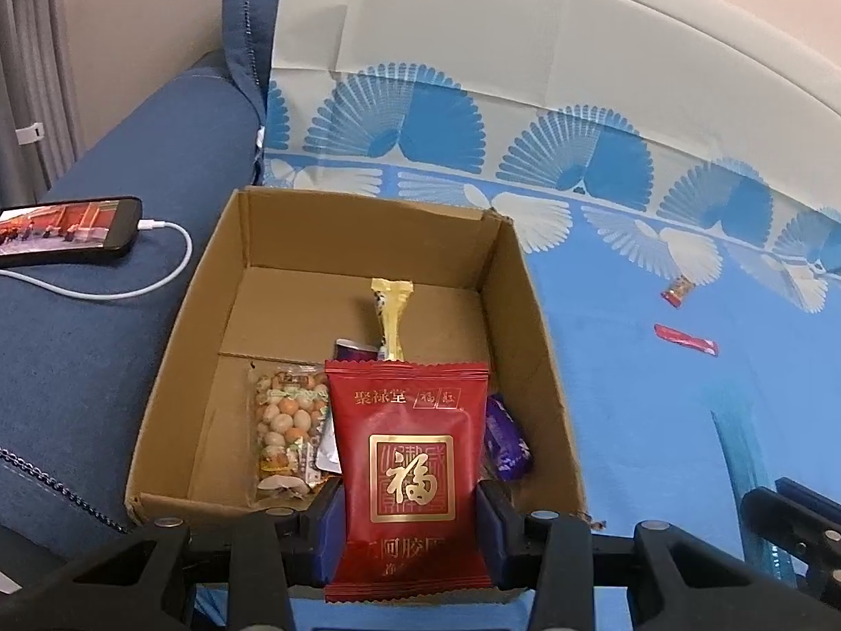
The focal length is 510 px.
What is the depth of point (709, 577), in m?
0.076
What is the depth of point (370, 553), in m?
0.142
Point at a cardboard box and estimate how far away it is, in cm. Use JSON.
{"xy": [281, 284], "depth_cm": 51.9}
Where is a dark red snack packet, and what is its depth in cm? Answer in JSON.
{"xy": [411, 423], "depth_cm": 15.5}
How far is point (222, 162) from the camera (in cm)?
51.9
